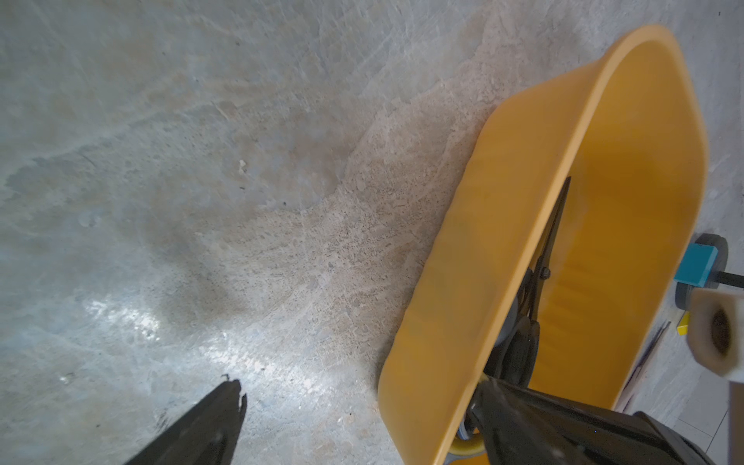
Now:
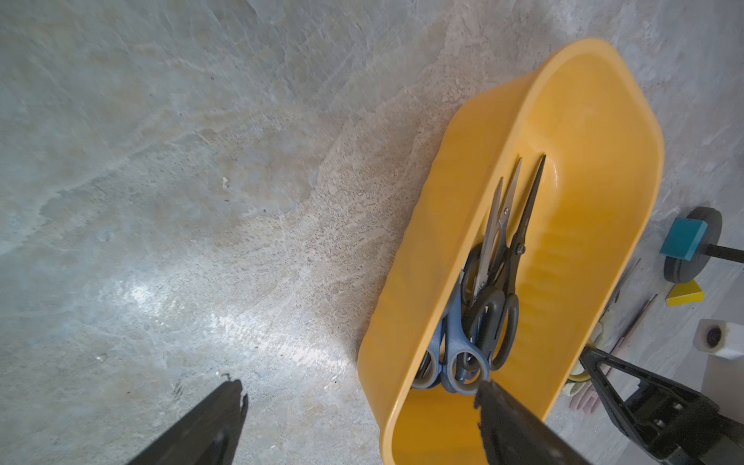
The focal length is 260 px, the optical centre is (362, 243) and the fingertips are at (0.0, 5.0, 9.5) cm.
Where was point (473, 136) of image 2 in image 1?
[524, 129]
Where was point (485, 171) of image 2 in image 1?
[551, 162]
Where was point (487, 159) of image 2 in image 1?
[553, 149]
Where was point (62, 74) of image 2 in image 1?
[56, 14]
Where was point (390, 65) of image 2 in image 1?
[428, 55]
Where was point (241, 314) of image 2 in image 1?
[248, 327]
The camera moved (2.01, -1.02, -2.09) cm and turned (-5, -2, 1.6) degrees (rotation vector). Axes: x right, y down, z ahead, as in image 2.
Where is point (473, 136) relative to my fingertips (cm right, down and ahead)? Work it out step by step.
In image 1: (524, 129)
Lens distortion: small
Without the rotation = (524, 129) rotated by (5, 2, -1.6) degrees = (541, 93)
Disparity in x = 541 - 473 = 68 px
Pixels from centre = 541 - 362 = 179 px
Depth = (focal length * move right - pixels from centre * move ahead) / disparity = (260 * 2.01 - 179 * (-2.09)) / 68 = (522.6 - (-374.11)) / 68 = 896.71 / 68 = 13.2 cm
Right of the camera: about 5.7 cm
Down from the camera: about -5.1 cm
Offset = (right, down, depth) - fingertips = (5.7, -5.1, 13.2) - (0.0, 5.0, 9.5) = (5.7, -10.1, 3.7) cm
Between the fingers? no
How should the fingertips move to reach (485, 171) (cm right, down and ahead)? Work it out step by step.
In image 1: (551, 162)
Lens distortion: small
Without the rotation = (551, 162) rotated by (5, 2, -1.6) degrees = (569, 128)
Disparity in x = 569 - 485 = 84 px
Pixels from centre = 569 - 362 = 207 px
Depth = (focal length * move right - pixels from centre * move ahead) / disparity = (260 * 2.01 - 207 * (-2.09)) / 84 = (522.6 - (-432.63)) / 84 = 955.23 / 84 = 11.4 cm
Right of the camera: about 5.4 cm
Down from the camera: about -2.9 cm
Offset = (right, down, depth) - fingertips = (5.4, -2.9, 11.4) - (0.0, 5.0, 9.5) = (5.4, -7.9, 1.9) cm
Between the fingers? no
